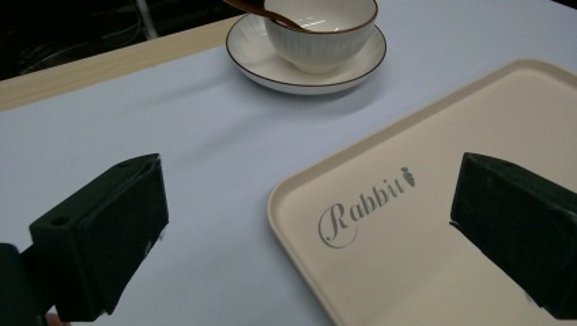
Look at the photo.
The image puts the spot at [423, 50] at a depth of 37.6 cm.
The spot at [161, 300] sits 18.7 cm from the camera.
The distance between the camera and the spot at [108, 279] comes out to 6.4 cm.
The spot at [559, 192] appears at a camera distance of 6.8 cm.
